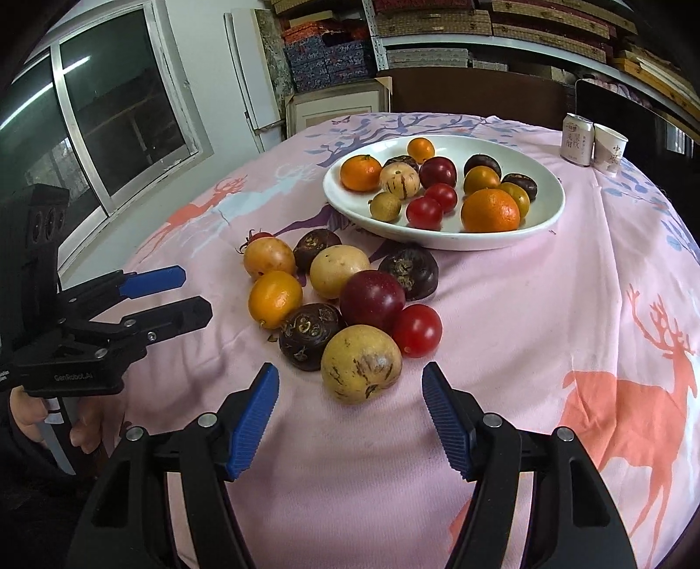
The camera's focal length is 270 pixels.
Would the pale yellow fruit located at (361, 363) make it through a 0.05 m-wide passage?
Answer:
yes
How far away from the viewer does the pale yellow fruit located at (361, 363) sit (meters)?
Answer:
0.120 m
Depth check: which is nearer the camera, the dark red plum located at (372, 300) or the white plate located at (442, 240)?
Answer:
the dark red plum
